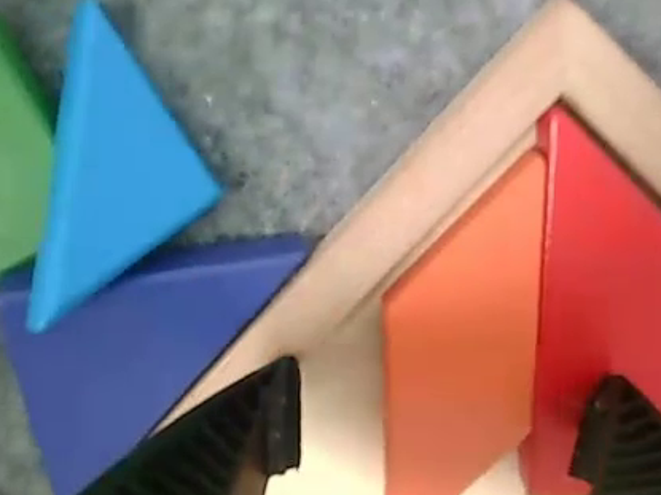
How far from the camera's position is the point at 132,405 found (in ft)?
0.405

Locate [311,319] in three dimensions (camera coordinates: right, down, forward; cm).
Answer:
(-0.3, 1.2, 12.4)

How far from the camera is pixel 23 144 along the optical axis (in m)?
0.110

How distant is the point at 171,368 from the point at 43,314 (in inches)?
0.96

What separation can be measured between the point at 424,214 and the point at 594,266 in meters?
0.030

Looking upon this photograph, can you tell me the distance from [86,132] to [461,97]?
57 millimetres

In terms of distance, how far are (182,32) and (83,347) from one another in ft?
0.176

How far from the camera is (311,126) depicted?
0.118 m

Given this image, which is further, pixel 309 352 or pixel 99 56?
pixel 309 352

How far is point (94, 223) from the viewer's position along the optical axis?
10.8cm

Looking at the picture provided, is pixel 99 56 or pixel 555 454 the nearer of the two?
pixel 99 56

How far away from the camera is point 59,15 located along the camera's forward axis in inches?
4.48

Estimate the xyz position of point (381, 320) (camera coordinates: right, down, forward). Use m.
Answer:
(0.009, 0.013, 0.127)

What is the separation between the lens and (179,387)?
123mm

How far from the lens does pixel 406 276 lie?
0.123 meters

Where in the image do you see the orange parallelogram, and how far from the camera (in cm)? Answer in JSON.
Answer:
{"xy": [457, 347], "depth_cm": 12.5}

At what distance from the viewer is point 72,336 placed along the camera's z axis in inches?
4.69
